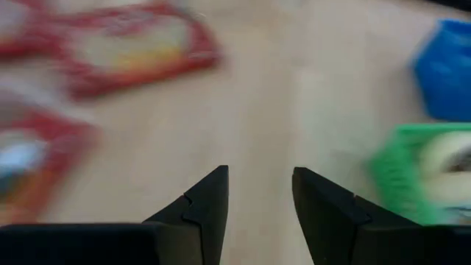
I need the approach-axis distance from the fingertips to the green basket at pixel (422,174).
7.1 centimeters
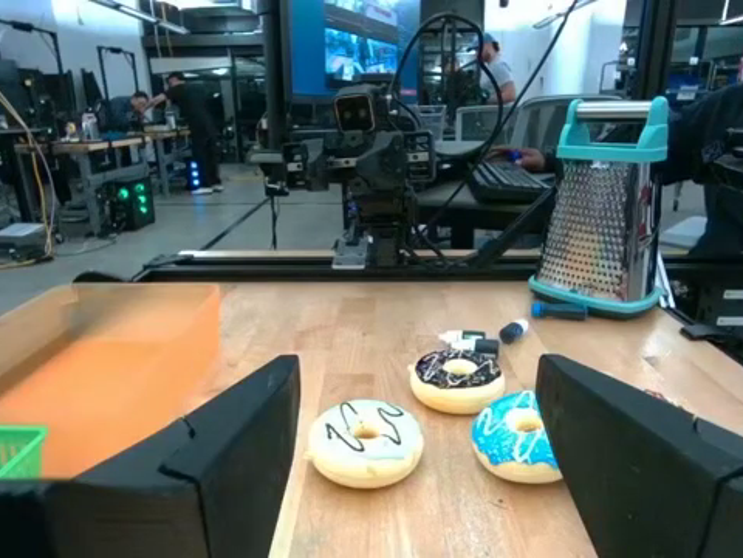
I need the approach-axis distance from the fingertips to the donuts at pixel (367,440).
19.5 centimeters
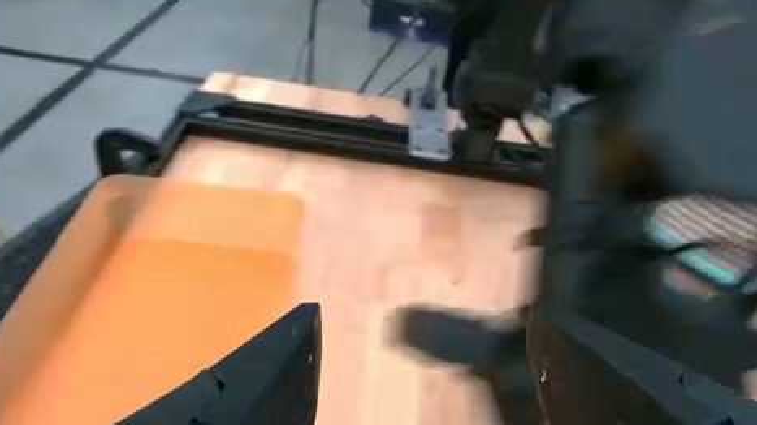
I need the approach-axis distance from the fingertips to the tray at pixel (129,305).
30.2 centimeters
